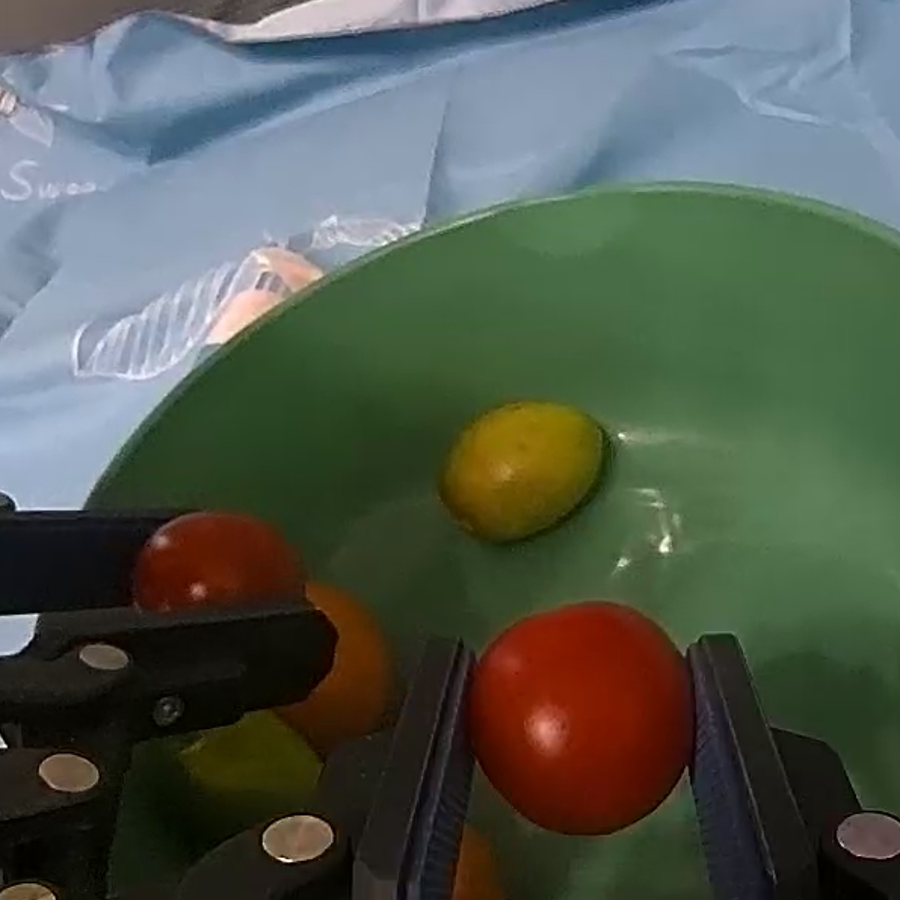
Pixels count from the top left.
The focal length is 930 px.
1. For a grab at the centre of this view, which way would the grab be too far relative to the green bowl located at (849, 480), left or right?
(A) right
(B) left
(B) left
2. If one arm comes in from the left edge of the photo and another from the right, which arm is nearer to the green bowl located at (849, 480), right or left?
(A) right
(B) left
(A) right
